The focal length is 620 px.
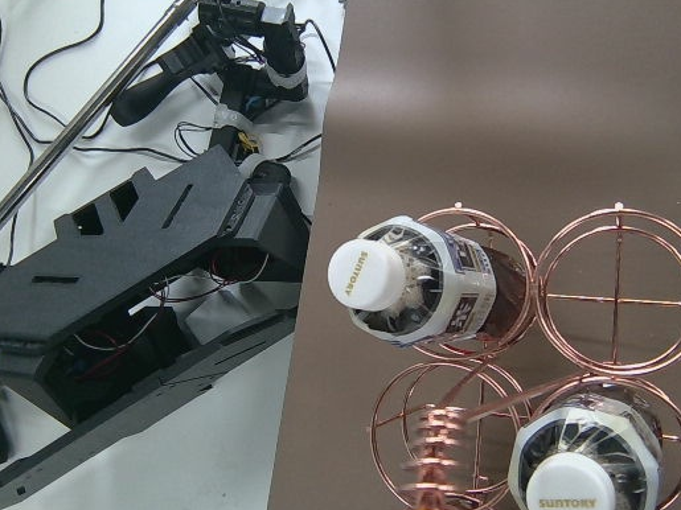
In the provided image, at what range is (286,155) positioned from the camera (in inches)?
25.74

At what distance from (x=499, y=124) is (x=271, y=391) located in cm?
34.6

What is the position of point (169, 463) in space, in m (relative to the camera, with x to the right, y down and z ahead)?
(-0.182, 0.222, 0.663)

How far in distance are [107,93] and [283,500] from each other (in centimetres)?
46.5

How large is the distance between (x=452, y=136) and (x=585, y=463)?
0.311m

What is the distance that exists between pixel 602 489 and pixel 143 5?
70.3cm

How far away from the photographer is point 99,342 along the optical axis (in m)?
0.587

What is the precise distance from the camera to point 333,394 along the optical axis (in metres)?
0.510

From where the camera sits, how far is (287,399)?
1.710 feet

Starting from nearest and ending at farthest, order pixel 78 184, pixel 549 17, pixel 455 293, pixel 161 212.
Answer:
pixel 455 293 < pixel 549 17 < pixel 161 212 < pixel 78 184

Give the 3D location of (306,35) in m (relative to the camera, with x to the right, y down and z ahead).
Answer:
(-0.036, -0.232, 0.654)

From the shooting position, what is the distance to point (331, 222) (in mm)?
525

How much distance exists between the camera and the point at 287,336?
630 millimetres

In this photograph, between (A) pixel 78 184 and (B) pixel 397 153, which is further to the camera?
(A) pixel 78 184

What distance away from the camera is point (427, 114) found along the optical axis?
20.07 inches

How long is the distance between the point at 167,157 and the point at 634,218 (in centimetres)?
48.6

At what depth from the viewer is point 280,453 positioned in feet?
1.703

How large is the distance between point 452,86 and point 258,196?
0.615ft

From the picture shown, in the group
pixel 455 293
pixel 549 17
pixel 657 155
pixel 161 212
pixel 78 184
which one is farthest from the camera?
pixel 78 184

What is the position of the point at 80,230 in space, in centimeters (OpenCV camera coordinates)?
(-23.9, -2.2, 57.8)

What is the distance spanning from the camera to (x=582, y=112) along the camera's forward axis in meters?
0.474

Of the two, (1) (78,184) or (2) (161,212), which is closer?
(2) (161,212)

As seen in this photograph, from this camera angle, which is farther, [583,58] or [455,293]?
[583,58]
